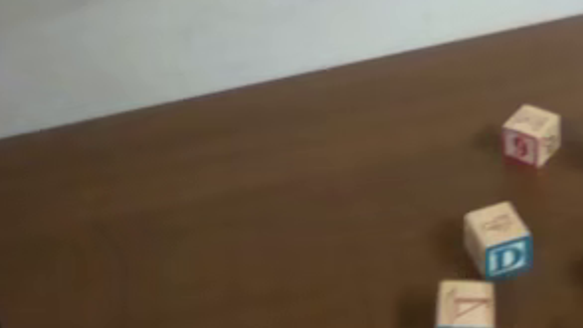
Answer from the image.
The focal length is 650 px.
> Give the depth of the point at [454, 207] relative to the camera. I need it in inches. Leave out the unit.
17.8
> Estimate the true distance between the point at [542, 100] and the point at [564, 317]. I need it in inches. Leave out the unit.
8.4
> If you measured straight from the point at [126, 257] to the point at [225, 78] with a ruler, what would you get (inches)? Leave out the unit.
8.4
> I need to know which is nearer the camera, the point at [126, 257] or the point at [225, 78].
point at [126, 257]
> Can you tell how far the point at [542, 100] is from the camera (inches)? Leave out the unit.
20.6
> the depth at the point at [46, 285] (inches)? Leave out the unit.
18.8
> Which is closer to where the photo was taken from, the point at [564, 317] or the point at [552, 70]?
point at [564, 317]
> Please compute the straight-line distance between the point at [552, 70] and the point at [46, 285]. I need it in inches. Leave out the unit.
17.4
